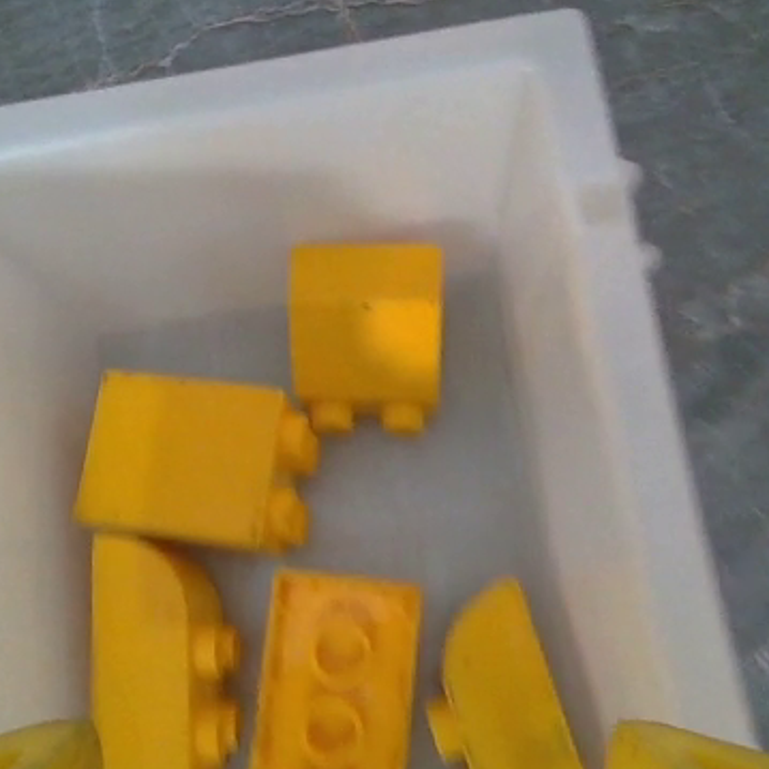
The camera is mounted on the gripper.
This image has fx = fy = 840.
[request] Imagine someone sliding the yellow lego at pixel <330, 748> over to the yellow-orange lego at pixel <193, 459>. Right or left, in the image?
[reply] left
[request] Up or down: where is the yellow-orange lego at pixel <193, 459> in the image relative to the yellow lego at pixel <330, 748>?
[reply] up
